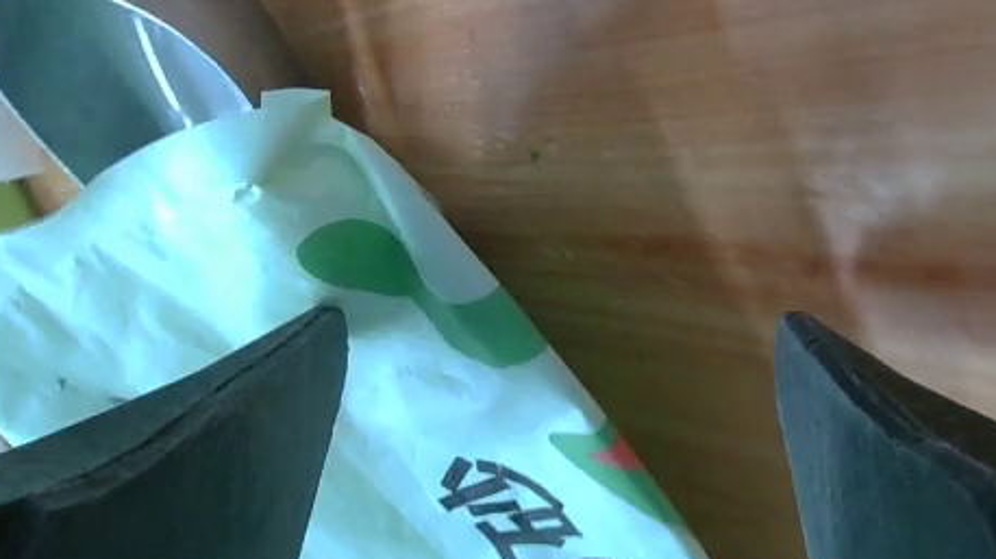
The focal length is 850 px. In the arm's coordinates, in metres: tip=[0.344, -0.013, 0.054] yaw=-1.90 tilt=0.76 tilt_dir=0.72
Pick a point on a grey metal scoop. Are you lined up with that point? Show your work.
Grey metal scoop: pixel (129, 40)
Where the gripper would land if lowered vertically: (695, 235)
Gap right in the image ~ -0.184 m
Gap up in the image ~ 0.013 m
Image right, in the arm's axes = (cos(yaw), sin(yaw)) = (cos(-1.90), sin(-1.90)) = (-0.323, -0.946)
Image up, in the arm's axes = (-sin(yaw), cos(yaw)) = (0.946, -0.323)
Move = gap right * image right + gap up * image up = -0.184 * (-0.323, -0.946) + 0.013 * (0.946, -0.323) = (0.072, 0.170) m
Goal = tip + move = (0.344, -0.013) + (0.072, 0.170) = (0.416, 0.157) m
Distance to move = sqrt(0.072**2 + 0.170**2) = 0.185 m
Lined up (within 0.02 m)? 0.185 >= 0.02, so no
